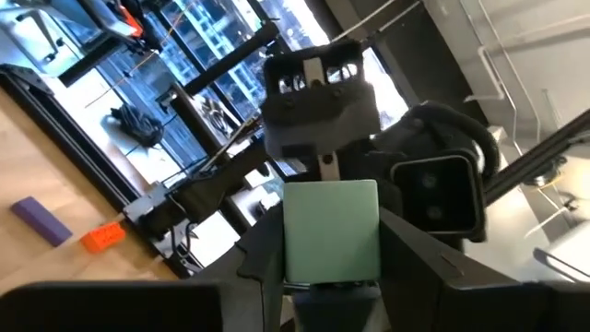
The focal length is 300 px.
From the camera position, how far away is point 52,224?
0.410m

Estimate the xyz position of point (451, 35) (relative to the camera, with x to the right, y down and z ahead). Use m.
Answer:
(1.595, -1.384, 3.064)

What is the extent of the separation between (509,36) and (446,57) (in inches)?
26.14

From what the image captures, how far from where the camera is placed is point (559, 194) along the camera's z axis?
3.176 meters

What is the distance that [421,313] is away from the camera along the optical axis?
0.061m

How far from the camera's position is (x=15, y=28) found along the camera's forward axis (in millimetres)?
2370

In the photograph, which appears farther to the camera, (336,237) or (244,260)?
(336,237)

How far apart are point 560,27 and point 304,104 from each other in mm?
3037

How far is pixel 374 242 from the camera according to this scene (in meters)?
0.088

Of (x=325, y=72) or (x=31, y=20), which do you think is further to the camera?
(x=31, y=20)

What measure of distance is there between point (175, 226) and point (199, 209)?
7.3 centimetres

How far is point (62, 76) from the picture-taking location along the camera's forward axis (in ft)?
6.388

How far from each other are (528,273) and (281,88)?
405.6 centimetres

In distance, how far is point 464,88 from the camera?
10.651 feet

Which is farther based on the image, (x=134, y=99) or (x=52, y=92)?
(x=134, y=99)

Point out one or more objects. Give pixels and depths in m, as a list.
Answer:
- mint green block (331,231): 0.089 m

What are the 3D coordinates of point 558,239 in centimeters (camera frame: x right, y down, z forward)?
(282.7, 76.5, 319.4)

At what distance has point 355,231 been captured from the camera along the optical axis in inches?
3.49
